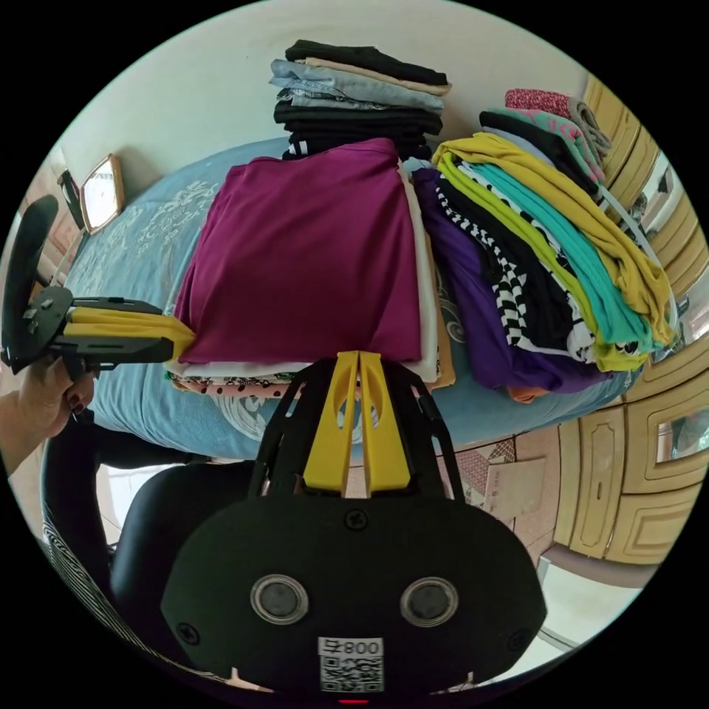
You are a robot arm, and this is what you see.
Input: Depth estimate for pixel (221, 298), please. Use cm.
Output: Around 19.8 cm.
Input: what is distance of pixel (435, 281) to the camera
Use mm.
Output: 268 mm, roughly.
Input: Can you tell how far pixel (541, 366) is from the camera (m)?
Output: Roughly 0.169 m from the viewpoint.
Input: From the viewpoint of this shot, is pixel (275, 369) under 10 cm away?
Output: Nope.
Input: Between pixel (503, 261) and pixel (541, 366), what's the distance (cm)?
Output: 13.9 cm or so.
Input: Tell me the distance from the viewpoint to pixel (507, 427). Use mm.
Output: The depth is 259 mm.
